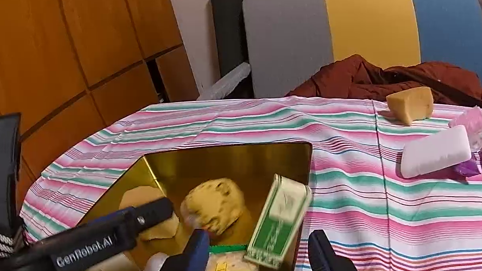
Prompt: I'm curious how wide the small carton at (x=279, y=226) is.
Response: ~3.3 cm

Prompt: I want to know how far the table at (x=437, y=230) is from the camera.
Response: ~19.4 cm

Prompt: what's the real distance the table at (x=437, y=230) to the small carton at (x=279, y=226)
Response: ~16.7 cm

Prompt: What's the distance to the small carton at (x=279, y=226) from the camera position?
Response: ~19.5 cm

